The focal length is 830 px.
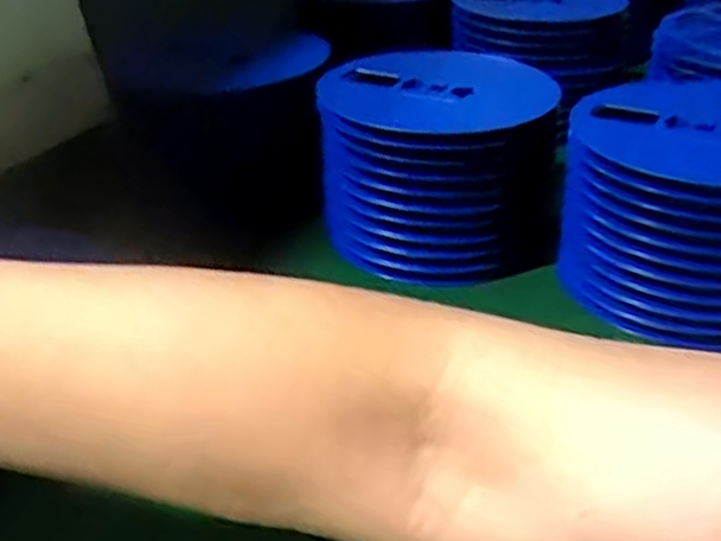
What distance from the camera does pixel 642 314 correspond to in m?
0.531

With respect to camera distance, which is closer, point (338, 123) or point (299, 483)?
point (299, 483)

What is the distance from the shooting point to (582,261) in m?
0.550

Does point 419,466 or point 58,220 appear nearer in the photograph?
point 419,466

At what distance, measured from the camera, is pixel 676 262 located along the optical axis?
504mm

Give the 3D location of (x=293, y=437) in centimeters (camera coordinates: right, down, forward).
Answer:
(-1.9, 4.8, 24.2)

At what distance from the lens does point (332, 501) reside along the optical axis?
247mm

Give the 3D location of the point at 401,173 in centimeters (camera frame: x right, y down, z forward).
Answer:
(2.8, -6.5, 55.9)

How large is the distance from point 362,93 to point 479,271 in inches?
6.52

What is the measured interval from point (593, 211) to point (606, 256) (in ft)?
0.104

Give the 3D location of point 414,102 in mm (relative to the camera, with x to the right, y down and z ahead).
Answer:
(40, -124, 609)

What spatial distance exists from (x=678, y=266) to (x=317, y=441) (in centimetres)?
33.9

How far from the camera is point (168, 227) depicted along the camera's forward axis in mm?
793

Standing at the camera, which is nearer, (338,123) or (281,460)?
(281,460)

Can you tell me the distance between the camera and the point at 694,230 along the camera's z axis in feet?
1.595

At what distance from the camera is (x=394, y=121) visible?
63.0cm

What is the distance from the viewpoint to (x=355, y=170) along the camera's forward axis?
580mm

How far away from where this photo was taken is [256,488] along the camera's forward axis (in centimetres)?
25.1

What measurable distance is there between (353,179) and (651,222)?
20.4 cm

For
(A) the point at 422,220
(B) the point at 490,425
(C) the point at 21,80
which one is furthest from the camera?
(C) the point at 21,80

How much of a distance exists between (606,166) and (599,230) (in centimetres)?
4.8

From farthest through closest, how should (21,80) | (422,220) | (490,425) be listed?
(21,80) > (422,220) > (490,425)

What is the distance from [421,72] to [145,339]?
0.462m
